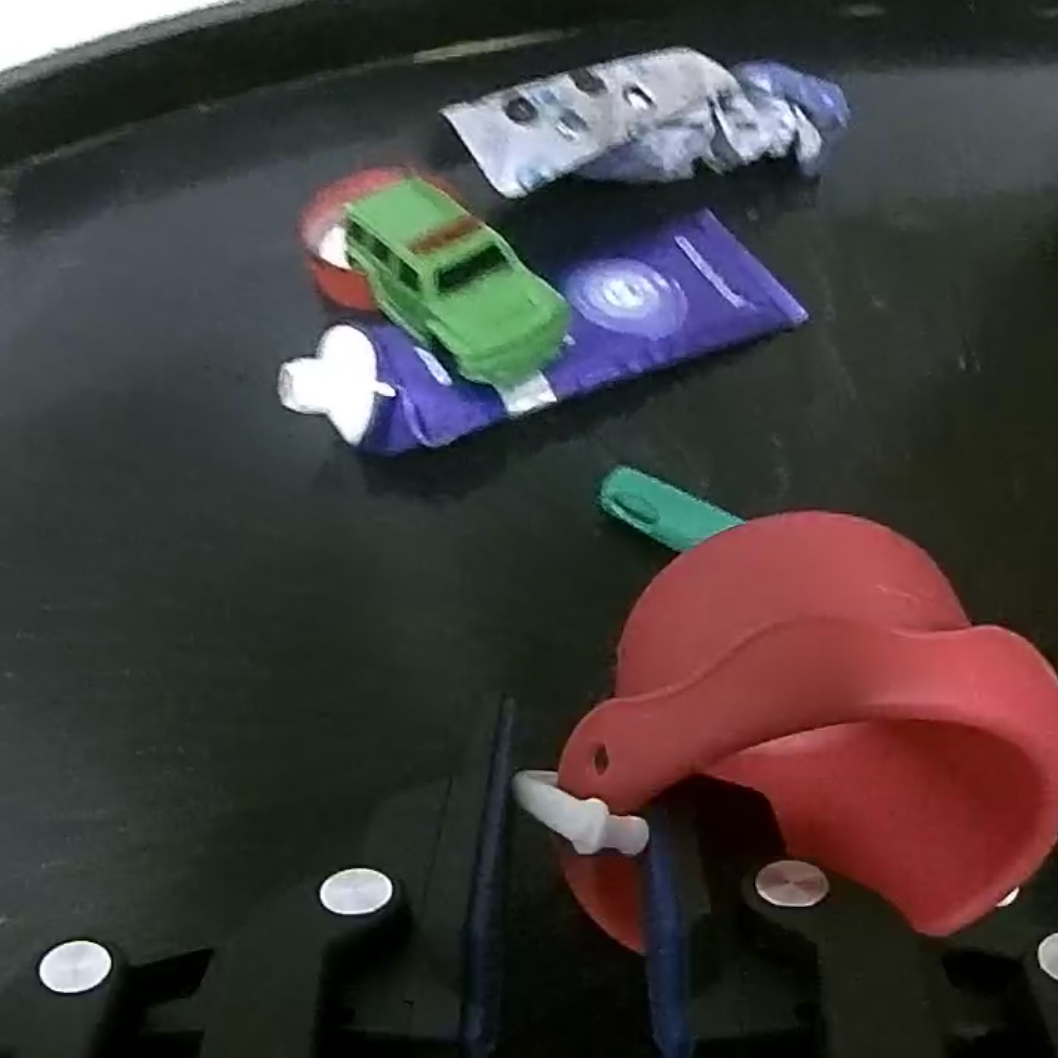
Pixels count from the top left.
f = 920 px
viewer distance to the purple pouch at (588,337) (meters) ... 0.247
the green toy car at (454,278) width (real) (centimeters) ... 3.6
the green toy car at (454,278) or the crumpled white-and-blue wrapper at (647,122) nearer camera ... green toy car
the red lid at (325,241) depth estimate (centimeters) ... 26.1
